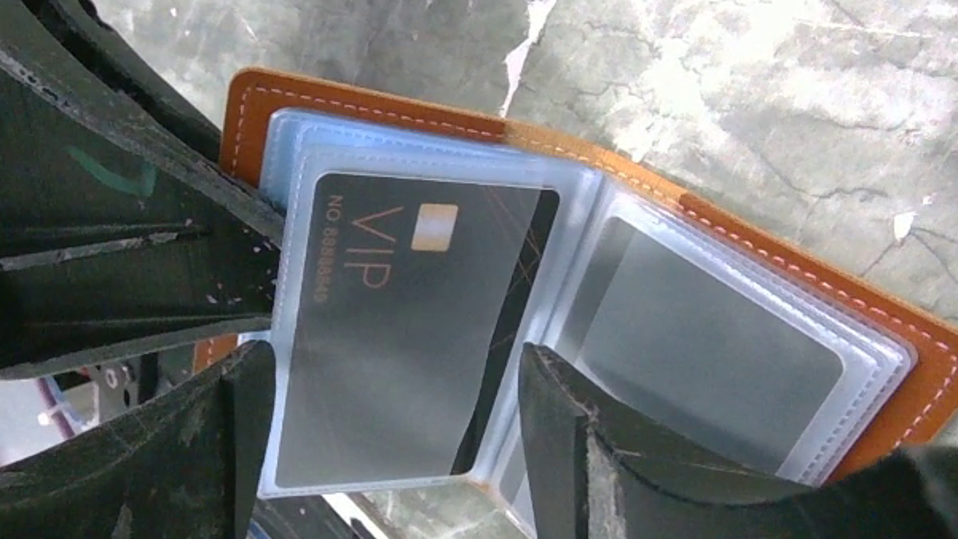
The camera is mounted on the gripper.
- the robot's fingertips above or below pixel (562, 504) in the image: above
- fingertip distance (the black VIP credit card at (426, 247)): 1.0 inches
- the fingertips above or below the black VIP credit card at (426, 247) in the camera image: below
